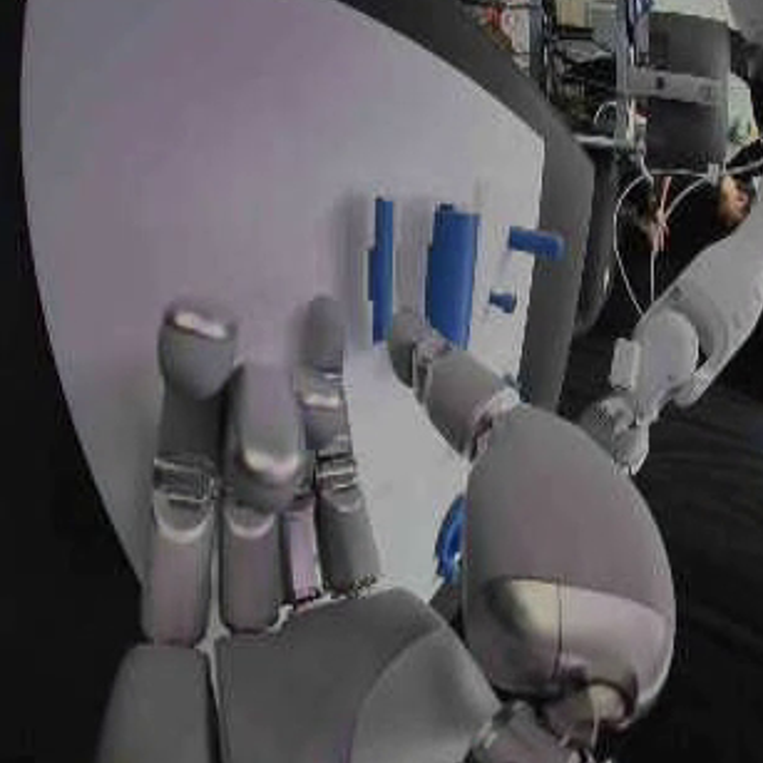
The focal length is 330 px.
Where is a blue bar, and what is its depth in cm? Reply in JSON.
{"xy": [456, 237], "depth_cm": 14.2}
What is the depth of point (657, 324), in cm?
32.6
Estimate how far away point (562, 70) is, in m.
0.97
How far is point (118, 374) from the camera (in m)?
0.08
